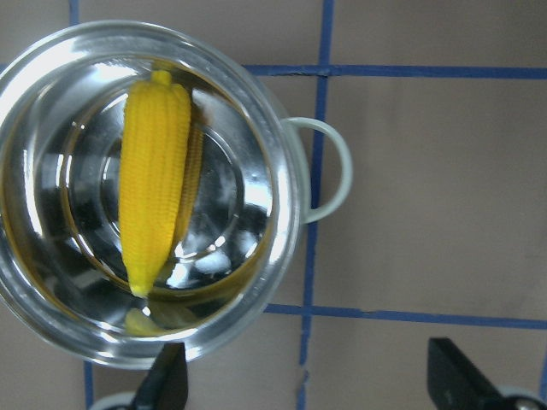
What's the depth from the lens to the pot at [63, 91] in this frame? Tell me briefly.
29.1 centimeters from the camera.
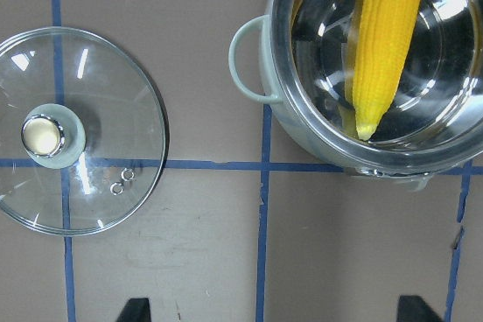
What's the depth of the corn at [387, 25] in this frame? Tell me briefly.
36.4 centimeters from the camera.
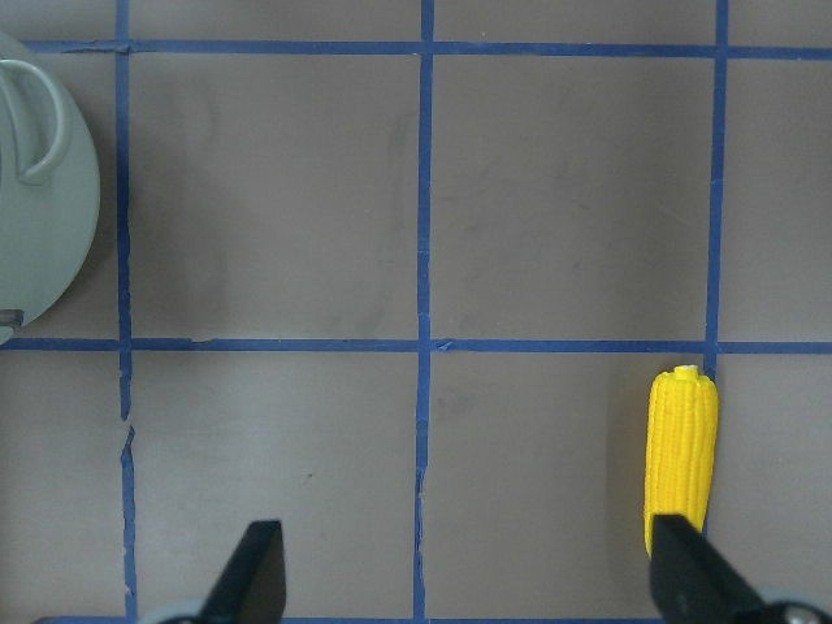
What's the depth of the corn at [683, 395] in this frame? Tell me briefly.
45.8 centimeters from the camera.
